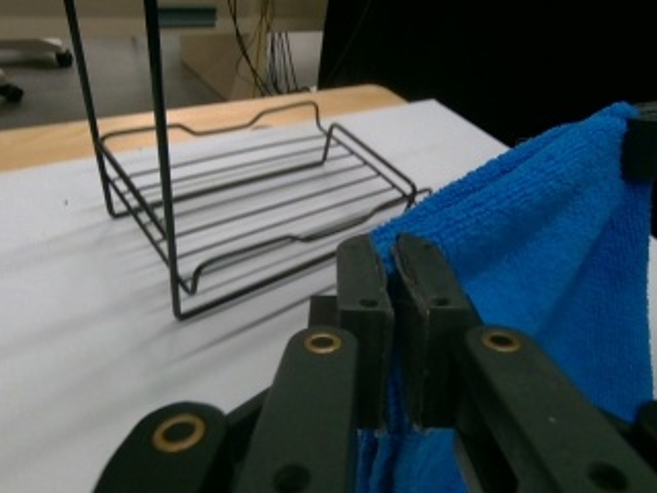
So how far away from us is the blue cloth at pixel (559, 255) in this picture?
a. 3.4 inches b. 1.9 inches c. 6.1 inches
c
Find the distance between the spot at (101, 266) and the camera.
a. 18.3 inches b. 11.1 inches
b
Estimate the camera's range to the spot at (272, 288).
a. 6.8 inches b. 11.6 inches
b
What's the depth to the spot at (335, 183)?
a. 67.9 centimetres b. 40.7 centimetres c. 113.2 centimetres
b
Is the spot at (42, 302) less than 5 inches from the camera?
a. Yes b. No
b
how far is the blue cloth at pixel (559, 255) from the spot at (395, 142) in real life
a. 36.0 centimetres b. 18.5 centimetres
a
